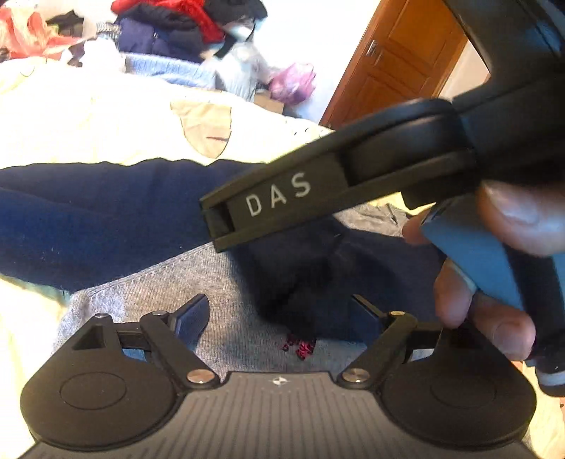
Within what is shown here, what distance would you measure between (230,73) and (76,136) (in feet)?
4.496

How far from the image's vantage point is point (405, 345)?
0.249ft

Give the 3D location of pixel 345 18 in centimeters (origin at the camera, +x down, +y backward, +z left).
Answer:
(-168.2, -149.9, -51.9)

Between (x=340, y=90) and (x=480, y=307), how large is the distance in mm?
2240

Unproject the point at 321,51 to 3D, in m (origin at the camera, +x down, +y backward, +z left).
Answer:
(-1.446, -1.703, -0.333)

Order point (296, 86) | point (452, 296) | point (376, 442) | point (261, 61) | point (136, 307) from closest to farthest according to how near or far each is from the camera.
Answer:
point (376, 442) → point (452, 296) → point (136, 307) → point (261, 61) → point (296, 86)

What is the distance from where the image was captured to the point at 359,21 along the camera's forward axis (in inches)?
59.30

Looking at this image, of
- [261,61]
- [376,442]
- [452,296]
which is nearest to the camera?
[376,442]

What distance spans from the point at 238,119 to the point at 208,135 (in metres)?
0.089

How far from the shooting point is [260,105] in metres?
1.592

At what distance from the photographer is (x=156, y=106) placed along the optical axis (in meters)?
0.325

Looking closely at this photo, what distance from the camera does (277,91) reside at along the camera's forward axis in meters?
1.613

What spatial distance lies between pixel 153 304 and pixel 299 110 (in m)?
2.183

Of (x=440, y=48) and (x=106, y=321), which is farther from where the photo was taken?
(x=440, y=48)

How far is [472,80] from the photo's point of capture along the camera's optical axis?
5.109ft

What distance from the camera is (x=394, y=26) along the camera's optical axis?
1.479 m

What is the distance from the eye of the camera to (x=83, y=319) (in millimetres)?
117

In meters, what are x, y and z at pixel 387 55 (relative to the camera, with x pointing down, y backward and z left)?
(-1.469, -1.671, -0.892)

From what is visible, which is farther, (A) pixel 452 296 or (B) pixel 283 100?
(B) pixel 283 100

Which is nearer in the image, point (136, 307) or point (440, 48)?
point (136, 307)

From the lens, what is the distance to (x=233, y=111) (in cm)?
39.6

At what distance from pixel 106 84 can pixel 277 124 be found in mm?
314

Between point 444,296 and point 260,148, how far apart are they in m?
0.301
